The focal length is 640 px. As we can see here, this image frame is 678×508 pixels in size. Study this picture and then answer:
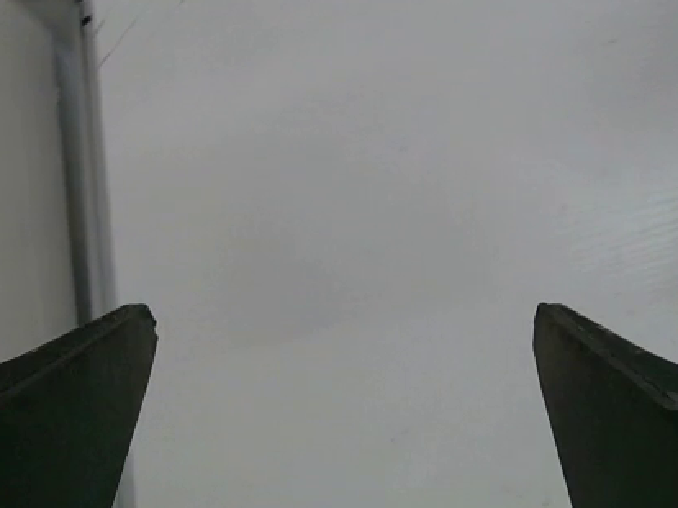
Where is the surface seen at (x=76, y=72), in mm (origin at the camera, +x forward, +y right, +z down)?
(588, -239, -165)

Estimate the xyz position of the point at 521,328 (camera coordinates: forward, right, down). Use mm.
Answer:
(388, 112, 45)

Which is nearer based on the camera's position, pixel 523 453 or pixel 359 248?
pixel 523 453

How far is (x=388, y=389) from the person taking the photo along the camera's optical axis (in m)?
0.41

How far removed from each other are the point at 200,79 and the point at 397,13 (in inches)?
6.61

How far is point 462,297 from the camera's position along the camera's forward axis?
0.41 m

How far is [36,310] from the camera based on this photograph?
0.54m

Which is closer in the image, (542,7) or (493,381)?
(493,381)

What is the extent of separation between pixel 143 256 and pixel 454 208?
0.805 ft

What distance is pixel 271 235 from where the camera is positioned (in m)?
0.47

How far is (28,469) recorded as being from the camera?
99 mm

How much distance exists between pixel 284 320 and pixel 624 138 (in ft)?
0.83

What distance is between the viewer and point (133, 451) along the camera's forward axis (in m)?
0.47

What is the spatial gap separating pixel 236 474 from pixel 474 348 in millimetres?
182

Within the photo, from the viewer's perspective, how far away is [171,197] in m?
0.51

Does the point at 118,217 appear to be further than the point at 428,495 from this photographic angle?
Yes

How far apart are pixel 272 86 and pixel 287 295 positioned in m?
0.17

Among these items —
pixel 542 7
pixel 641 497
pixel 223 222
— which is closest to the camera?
pixel 641 497

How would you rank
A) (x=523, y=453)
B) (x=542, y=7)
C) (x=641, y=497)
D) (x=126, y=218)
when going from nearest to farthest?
(x=641, y=497) → (x=523, y=453) → (x=542, y=7) → (x=126, y=218)

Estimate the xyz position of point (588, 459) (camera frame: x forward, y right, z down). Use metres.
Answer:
(0.113, 0.045, 0.037)

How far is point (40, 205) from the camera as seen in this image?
0.58 m

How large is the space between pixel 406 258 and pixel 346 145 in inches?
3.80

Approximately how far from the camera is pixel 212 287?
0.47 m
